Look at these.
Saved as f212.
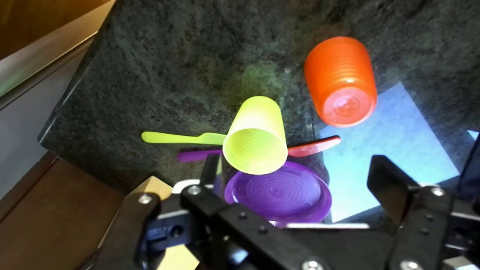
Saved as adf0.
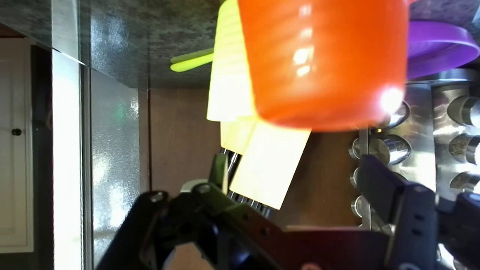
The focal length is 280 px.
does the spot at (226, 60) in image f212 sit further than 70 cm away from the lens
No
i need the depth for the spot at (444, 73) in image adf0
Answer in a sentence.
It's roughly 37.7 cm from the lens.
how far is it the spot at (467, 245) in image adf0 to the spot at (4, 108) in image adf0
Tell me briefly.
Roughly 358.2 cm in a straight line.
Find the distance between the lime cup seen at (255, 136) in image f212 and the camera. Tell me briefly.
36.8 cm, roughly.
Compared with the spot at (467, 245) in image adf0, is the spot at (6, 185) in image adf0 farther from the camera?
Yes
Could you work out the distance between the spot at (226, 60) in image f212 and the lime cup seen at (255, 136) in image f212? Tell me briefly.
roughly 10.4 cm
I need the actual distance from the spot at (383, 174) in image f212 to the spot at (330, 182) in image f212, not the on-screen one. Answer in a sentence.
I'd say 34.0 cm.
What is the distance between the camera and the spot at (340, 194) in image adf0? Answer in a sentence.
It's 58.7 cm away.
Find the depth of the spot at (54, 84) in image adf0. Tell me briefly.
57.2 cm, roughly.
